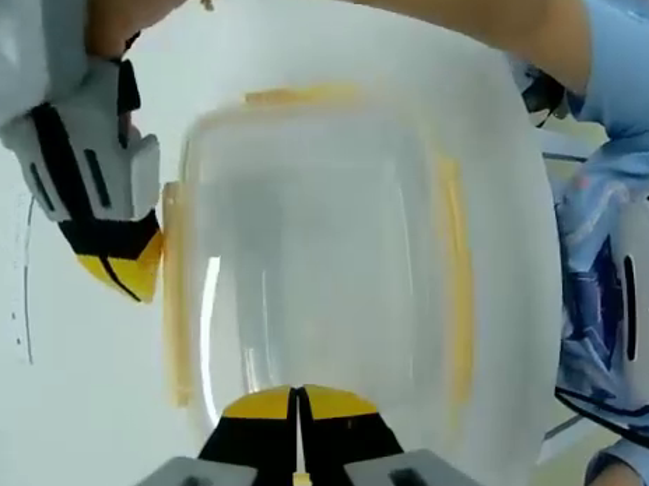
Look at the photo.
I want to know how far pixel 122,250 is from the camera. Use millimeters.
112 mm

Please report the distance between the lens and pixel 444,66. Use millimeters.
222 mm

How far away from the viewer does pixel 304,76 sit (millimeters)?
226 mm

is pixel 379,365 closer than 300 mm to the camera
yep

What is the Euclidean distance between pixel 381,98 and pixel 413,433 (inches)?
10.4 in

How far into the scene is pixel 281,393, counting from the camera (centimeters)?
9.6 cm

